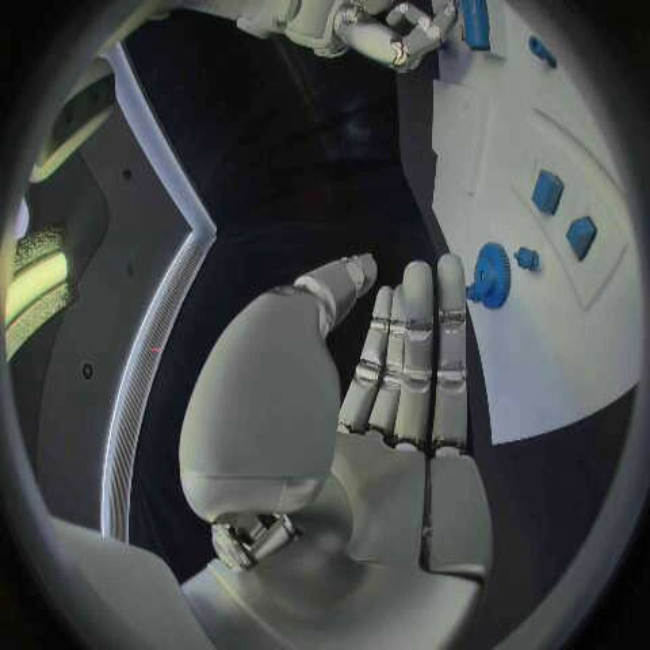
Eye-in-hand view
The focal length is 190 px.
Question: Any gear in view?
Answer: Yes.

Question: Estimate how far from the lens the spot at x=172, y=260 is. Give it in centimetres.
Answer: 113.2 centimeters.

